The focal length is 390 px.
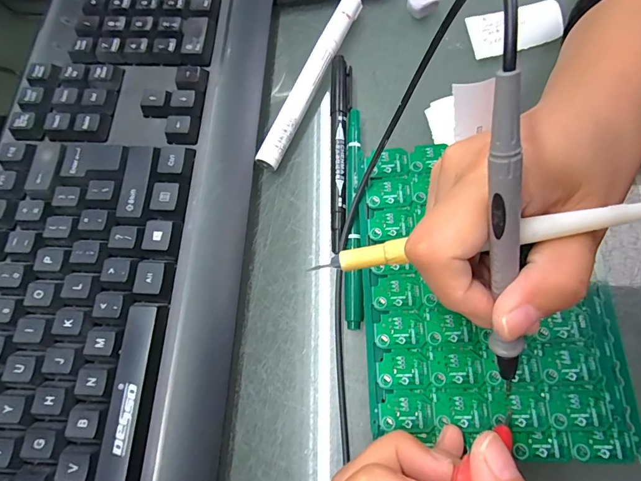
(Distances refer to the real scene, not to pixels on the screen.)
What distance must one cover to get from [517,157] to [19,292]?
0.250 metres

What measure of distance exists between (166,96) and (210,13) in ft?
0.237

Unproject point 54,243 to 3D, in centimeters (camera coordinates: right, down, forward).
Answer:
(-14.9, 0.2, 22.7)

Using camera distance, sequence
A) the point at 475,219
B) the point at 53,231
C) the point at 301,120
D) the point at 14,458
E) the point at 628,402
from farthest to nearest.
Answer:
the point at 301,120
the point at 53,231
the point at 14,458
the point at 628,402
the point at 475,219

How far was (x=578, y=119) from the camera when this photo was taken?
0.484ft

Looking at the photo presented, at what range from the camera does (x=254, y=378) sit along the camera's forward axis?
223mm

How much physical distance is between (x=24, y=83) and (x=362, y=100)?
222mm

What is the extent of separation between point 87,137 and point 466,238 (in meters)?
0.237

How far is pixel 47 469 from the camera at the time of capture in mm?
193

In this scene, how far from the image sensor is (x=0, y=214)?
0.235 m

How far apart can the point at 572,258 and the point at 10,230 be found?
28.2cm

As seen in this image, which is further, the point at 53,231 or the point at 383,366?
the point at 53,231

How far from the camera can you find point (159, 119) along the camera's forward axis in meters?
0.257

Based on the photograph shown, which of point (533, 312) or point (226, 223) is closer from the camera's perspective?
point (533, 312)

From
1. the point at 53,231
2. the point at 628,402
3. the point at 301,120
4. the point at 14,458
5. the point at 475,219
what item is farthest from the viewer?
the point at 301,120

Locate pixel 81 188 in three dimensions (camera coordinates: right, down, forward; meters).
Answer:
(-0.140, -0.031, 0.238)

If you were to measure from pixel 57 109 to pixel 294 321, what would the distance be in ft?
0.661

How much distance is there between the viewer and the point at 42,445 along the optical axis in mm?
195

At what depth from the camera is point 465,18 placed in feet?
0.902

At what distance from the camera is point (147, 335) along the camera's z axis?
8.24 inches

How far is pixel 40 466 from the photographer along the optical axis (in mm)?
193

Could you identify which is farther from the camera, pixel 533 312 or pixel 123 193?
pixel 123 193

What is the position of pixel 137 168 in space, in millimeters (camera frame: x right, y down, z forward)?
(-109, -43, 240)
